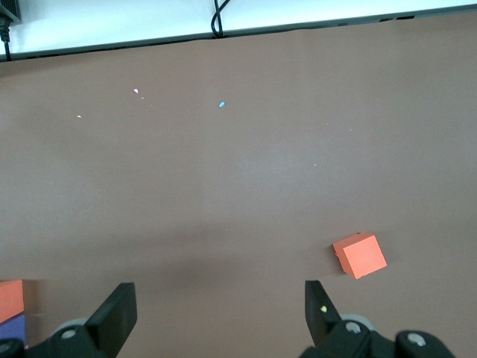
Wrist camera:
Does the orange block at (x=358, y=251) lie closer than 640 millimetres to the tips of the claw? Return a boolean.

true

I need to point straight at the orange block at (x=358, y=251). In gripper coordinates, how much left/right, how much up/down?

right by 223 millimetres / down by 106 millimetres

